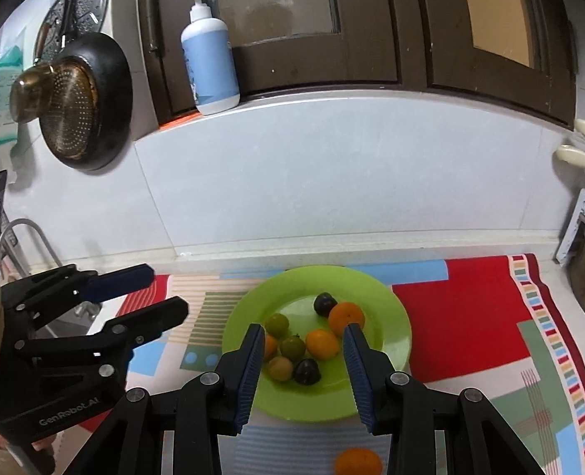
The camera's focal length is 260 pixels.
Comparing the soap bottle at pixel (211, 54) with the orange at pixel (358, 466), the nearer to the camera is the orange.
The green plate at pixel (387, 324) sits 26.8cm from the camera.
The distance separating the spot at (262, 432) and the orange at pixel (358, 466) is roughly 10.5cm.
Measured from the camera, the mat at pixel (466, 320) is 26.1cm away.
